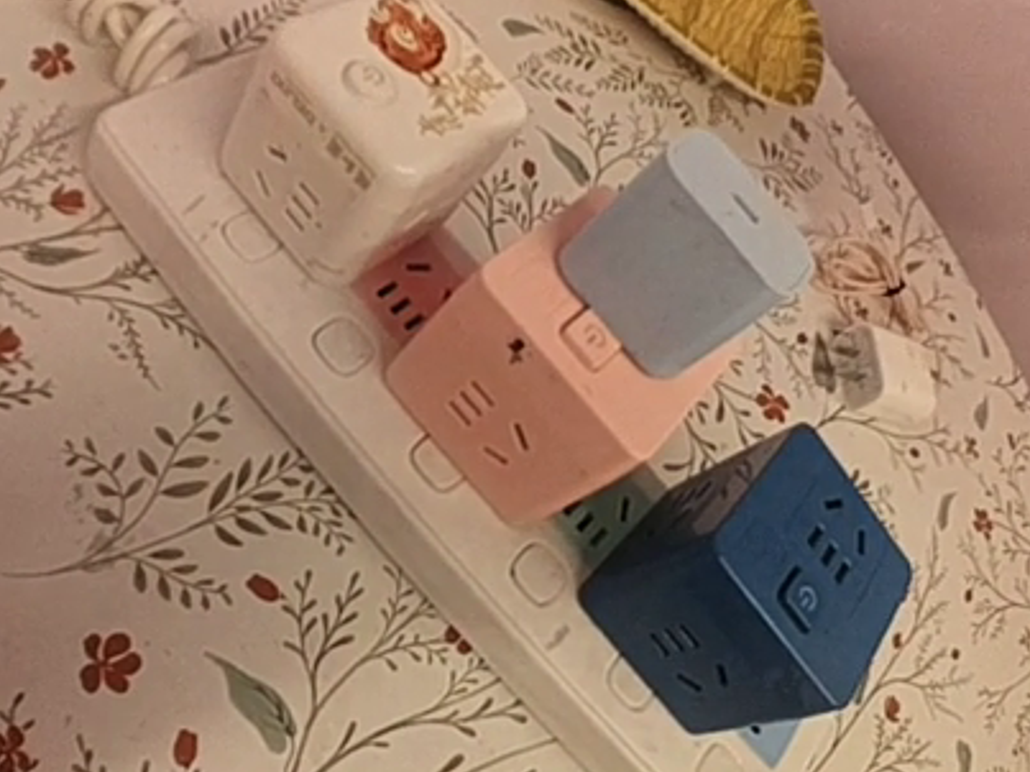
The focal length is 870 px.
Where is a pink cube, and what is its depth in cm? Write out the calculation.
Pixel: (515, 377)
Endpoints: (481, 266), (640, 463)
Size in the image = sqrt((640 - 481)^2 + (463 - 266)^2) = 253 px
Actual size ≈ 5.7 cm
Depth = focal length * actual size / size in the image = 870 * 5.7 / 253 = 19.6 cm
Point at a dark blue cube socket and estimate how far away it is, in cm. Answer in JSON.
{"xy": [752, 594], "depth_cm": 19.9}
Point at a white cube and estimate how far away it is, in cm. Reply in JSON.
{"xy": [371, 118], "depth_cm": 19.3}
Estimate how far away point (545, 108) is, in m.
0.366
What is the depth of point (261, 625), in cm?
22.3
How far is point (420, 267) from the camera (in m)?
0.259
